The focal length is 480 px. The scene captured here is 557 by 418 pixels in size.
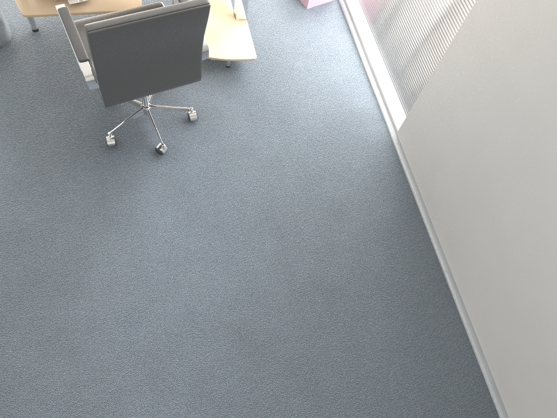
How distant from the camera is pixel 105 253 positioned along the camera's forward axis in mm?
2470

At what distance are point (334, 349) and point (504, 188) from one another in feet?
3.63

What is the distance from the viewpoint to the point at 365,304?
2535mm

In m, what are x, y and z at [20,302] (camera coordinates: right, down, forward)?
(-1.23, 0.45, 2.31)

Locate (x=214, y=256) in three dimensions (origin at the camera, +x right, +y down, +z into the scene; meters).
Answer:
(-0.34, 0.25, 2.54)

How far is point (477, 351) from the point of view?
2484 mm

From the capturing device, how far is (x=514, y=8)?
1.93m

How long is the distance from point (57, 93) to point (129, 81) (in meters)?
0.93

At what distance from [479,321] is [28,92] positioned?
282 cm

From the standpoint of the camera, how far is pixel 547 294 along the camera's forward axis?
1982mm

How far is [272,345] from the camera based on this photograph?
238 centimetres

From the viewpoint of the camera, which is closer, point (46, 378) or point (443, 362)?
point (46, 378)

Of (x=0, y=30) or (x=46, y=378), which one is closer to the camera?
(x=46, y=378)

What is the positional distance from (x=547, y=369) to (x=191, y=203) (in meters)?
1.87

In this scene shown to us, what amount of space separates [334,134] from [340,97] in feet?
0.99

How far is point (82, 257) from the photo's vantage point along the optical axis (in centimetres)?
244

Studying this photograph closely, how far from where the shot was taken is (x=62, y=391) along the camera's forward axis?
216 cm

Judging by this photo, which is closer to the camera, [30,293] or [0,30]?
[30,293]

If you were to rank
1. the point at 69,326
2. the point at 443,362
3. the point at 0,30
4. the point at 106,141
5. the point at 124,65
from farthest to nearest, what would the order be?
the point at 0,30, the point at 106,141, the point at 443,362, the point at 69,326, the point at 124,65

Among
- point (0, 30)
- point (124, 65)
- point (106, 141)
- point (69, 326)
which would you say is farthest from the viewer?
point (0, 30)

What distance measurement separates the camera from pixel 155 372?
225 cm

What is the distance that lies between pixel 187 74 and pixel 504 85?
1.43m

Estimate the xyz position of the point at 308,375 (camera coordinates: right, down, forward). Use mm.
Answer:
(146, 805, 2336)
